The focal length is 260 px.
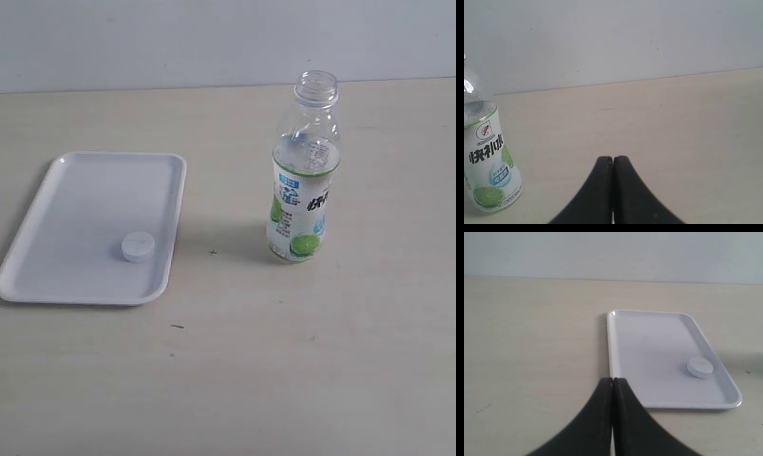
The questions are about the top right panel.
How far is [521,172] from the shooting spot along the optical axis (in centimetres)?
44.1

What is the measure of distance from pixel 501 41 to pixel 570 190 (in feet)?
1.461

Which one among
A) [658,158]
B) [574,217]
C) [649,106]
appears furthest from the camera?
[649,106]

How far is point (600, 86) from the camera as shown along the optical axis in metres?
0.713

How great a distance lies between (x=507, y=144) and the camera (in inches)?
20.35

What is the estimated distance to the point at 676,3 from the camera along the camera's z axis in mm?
617

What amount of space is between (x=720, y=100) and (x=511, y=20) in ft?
1.701

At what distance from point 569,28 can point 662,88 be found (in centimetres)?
27.4

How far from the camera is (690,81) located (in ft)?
2.272

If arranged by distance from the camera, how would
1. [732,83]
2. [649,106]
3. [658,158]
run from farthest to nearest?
[732,83] → [649,106] → [658,158]

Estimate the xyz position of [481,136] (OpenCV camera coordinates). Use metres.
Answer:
(-0.157, 0.029, 0.318)

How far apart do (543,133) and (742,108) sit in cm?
41.1

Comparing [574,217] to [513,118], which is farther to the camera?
[513,118]

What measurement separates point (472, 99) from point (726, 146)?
1.270ft

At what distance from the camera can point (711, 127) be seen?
50.3cm

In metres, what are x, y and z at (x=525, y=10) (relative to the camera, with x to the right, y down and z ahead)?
(-0.206, -0.239, 0.616)

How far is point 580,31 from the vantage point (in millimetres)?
646

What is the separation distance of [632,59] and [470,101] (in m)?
0.458

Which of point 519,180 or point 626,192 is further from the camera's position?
point 519,180

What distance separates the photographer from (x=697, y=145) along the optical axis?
0.461 metres

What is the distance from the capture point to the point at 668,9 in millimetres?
623

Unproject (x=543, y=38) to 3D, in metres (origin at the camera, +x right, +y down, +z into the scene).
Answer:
(-0.173, -0.183, 0.653)

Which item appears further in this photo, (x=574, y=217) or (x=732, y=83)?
(x=732, y=83)
